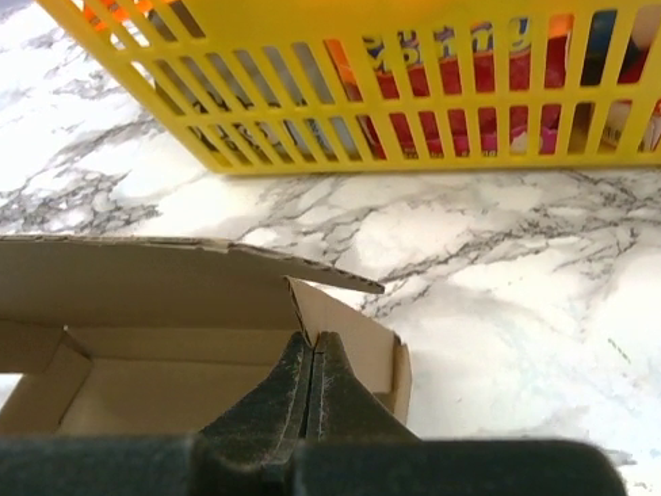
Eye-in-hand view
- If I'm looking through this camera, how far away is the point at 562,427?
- 22.6 cm from the camera.
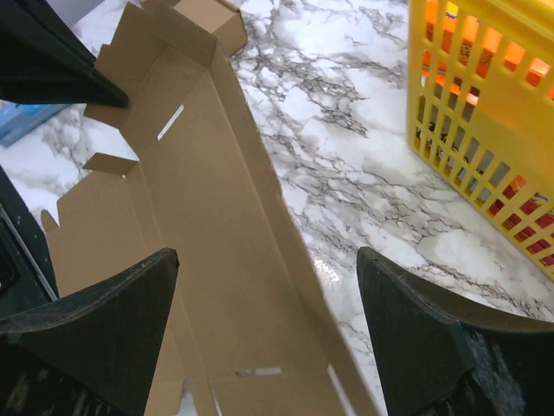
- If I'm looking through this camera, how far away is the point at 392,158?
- 39.5 cm from the camera.
